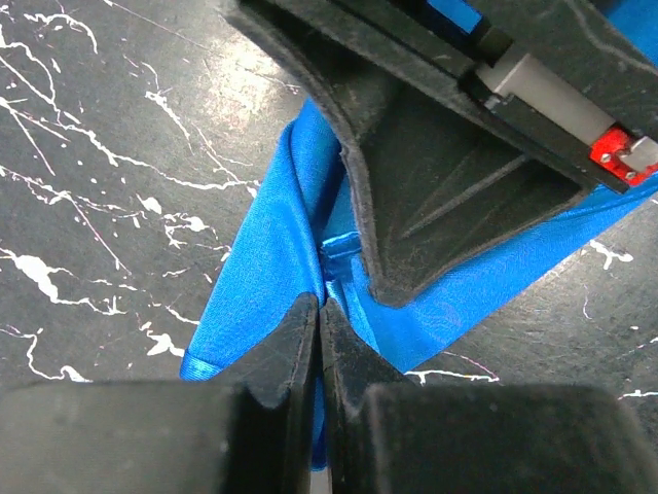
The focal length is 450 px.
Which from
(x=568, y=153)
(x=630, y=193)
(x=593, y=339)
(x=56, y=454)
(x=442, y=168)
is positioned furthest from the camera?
(x=593, y=339)

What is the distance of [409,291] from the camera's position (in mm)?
157

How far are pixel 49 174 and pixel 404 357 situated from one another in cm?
17.7

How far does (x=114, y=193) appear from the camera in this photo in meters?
0.197

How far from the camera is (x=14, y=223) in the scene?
207 mm

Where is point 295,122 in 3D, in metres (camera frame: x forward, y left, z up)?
(0.161, 0.012, 0.045)

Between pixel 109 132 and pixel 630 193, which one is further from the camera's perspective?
pixel 109 132

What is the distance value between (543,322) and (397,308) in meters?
0.058

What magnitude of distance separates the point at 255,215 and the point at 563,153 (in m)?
0.098

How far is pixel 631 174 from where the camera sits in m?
0.101

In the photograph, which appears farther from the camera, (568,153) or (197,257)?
(197,257)

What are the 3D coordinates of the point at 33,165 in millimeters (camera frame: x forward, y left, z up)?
(203, 137, 38)

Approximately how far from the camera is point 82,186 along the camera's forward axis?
19.9 cm

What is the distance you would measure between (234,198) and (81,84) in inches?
3.46

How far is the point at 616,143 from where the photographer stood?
0.094m

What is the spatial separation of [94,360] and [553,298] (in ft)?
0.660

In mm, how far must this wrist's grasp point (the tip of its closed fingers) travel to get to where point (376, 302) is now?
24

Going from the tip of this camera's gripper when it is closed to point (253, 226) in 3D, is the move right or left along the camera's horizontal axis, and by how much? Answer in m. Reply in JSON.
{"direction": "left", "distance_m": 0.023}

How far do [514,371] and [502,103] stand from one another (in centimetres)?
12.4

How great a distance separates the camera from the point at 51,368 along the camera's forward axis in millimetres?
209

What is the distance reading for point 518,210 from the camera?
126 mm

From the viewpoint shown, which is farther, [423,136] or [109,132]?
[109,132]

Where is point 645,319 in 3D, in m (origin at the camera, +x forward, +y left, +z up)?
(0.164, -0.117, -0.027)

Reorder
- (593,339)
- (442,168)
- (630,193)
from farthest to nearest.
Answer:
(593,339), (630,193), (442,168)

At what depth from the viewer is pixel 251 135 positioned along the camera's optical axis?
7.25 inches

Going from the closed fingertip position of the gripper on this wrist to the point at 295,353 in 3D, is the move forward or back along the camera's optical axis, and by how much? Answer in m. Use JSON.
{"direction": "back", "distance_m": 0.055}

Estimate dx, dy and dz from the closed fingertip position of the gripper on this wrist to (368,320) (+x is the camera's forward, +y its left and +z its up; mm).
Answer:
(20, -19, -9)
